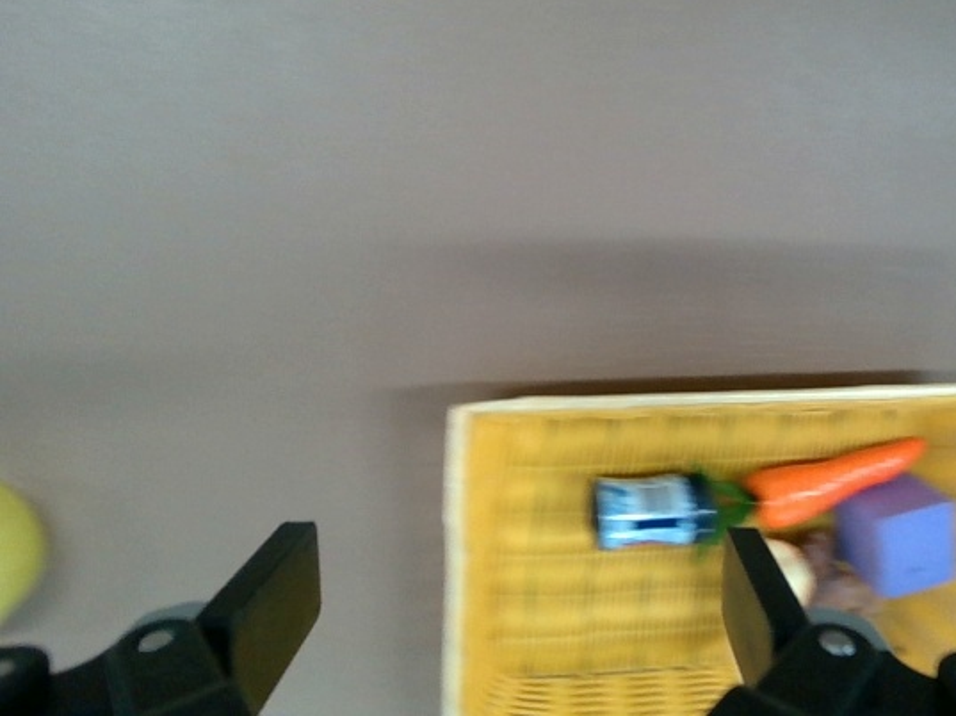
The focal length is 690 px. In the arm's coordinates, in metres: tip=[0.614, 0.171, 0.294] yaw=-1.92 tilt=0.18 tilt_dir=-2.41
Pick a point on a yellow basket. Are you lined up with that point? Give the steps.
Yellow basket: pixel (567, 627)
Spot straight below the gripper: (481, 295)
Offset right in the picture ≈ 0.053 m
Offset up in the picture ≈ -0.257 m
Picture right, in the arm's axes = (cos(yaw), sin(yaw)) = (cos(-1.92), sin(-1.92)) = (-0.342, -0.940)
Picture up, in the arm's axes = (-sin(yaw), cos(yaw)) = (0.940, -0.342)
Move = offset right · picture right + offset up · picture up = 0.053 · (-0.342, -0.940) + (-0.257) · (0.940, -0.342) = (-0.260, 0.038) m
Target = tip + move = (0.614, 0.171) + (-0.260, 0.038) = (0.354, 0.209) m
Length of the move = √((-0.260)² + 0.038²) = 0.263 m
Lined up (within 0.02 m)? 0.263 ≥ 0.02, so no
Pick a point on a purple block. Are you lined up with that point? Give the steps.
Purple block: pixel (899, 524)
Spot straight below the gripper: (481, 295)
Offset right in the picture ≈ 0.277 m
Offset up in the picture ≈ -0.164 m
Picture right, in the arm's axes = (cos(yaw), sin(yaw)) = (cos(-1.92), sin(-1.92)) = (-0.342, -0.940)
Picture up, in the arm's axes = (-sin(yaw), cos(yaw)) = (0.940, -0.342)
Move = offset right · picture right + offset up · picture up = 0.277 · (-0.342, -0.940) + (-0.164) · (0.940, -0.342) = (-0.249, -0.204) m
Target = tip + move = (0.614, 0.171) + (-0.249, -0.204) = (0.365, -0.033) m
Length of the move = √((-0.249)² + (-0.204)²) = 0.322 m
Lined up (within 0.02 m)? 0.322 ≥ 0.02, so no
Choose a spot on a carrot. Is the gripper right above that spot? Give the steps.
Carrot: pixel (796, 492)
Spot straight below the gripper: (481, 295)
Offset right in the picture ≈ 0.214 m
Offset up in the picture ≈ -0.147 m
Picture right, in the arm's axes = (cos(yaw), sin(yaw)) = (cos(-1.92), sin(-1.92)) = (-0.342, -0.940)
Picture up, in the arm's axes = (-sin(yaw), cos(yaw)) = (0.940, -0.342)
Move = offset right · picture right + offset up · picture up = 0.214 · (-0.342, -0.940) + (-0.147) · (0.940, -0.342) = (-0.211, -0.151) m
Target = tip + move = (0.614, 0.171) + (-0.211, -0.151) = (0.403, 0.020) m
Length of the move = √((-0.211)² + (-0.151)²) = 0.259 m
Lined up (within 0.02 m)? 0.259 ≥ 0.02, so no
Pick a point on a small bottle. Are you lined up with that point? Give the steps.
Small bottle: pixel (659, 510)
Spot straight below the gripper: (481, 295)
Offset right in the picture ≈ 0.109 m
Offset up in the picture ≈ -0.142 m
Picture right, in the arm's axes = (cos(yaw), sin(yaw)) = (cos(-1.92), sin(-1.92)) = (-0.342, -0.940)
Picture up, in the arm's axes = (-sin(yaw), cos(yaw)) = (0.940, -0.342)
Move = offset right · picture right + offset up · picture up = 0.109 · (-0.342, -0.940) + (-0.142) · (0.940, -0.342) = (-0.171, -0.054) m
Target = tip + move = (0.614, 0.171) + (-0.171, -0.054) = (0.443, 0.117) m
Length of the move = √((-0.171)² + (-0.054)²) = 0.179 m
Lined up (within 0.02 m)? 0.179 ≥ 0.02, so no
